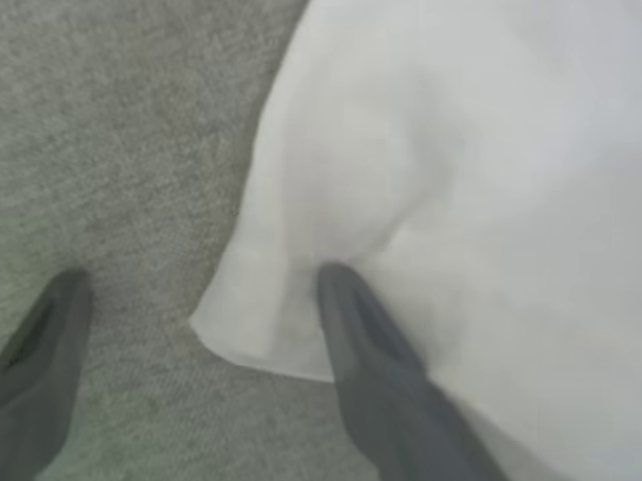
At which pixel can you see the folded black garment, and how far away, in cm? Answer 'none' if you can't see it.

none

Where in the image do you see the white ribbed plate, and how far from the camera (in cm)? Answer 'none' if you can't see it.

none

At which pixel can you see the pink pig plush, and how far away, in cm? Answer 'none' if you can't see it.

none

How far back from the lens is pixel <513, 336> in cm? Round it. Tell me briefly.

From the lens, pixel <513, 336> is about 11 centimeters away.

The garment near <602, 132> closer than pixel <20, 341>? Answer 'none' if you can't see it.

No.

